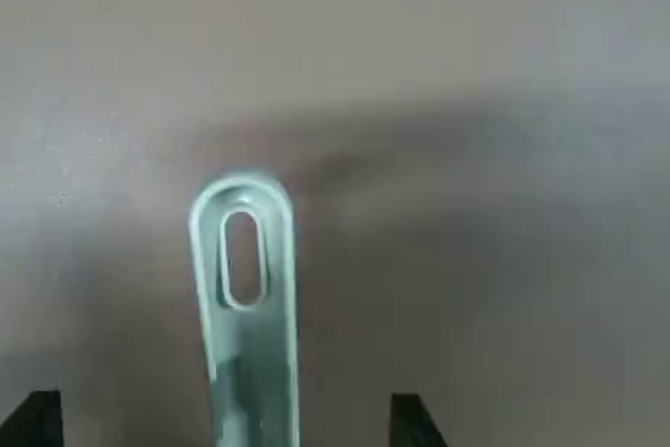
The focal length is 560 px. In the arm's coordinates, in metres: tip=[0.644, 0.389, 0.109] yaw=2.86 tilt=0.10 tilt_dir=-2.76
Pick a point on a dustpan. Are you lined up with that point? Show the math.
Dustpan: at (252, 342)
Spot straight below the gripper: (228, 360)
Gap right in the picture ~ 0.008 m
Gap up in the picture ~ 0.007 m
Picture right, in the arm's axes = (cos(yaw), sin(yaw)) = (cos(2.86), sin(2.86)) = (-0.961, 0.278)
Picture up, in the arm's axes = (-sin(yaw), cos(yaw)) = (-0.278, -0.961)
Move = gap right * picture right + gap up * picture up = 0.008 * (-0.961, 0.278) + 0.007 * (-0.278, -0.961) = (-0.010, -0.005) m
Goal = tip + move = (0.644, 0.389) + (-0.010, -0.005) = (0.634, 0.384) m
Length of the move = sqrt((-0.010)**2 + (-0.005)**2) = 0.011 m
Lined up (within 0.02 m)? 0.011 < 0.02, so yes
